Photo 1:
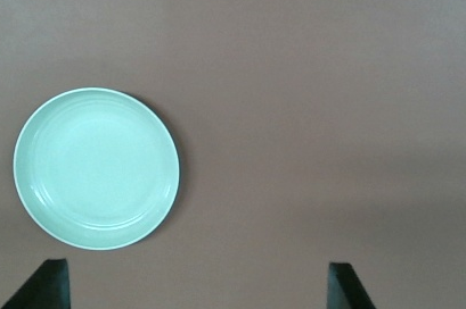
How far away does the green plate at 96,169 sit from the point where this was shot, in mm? 546
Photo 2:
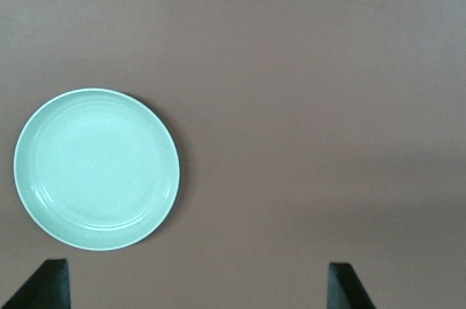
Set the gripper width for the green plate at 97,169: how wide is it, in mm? 200
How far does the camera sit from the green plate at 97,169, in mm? 546
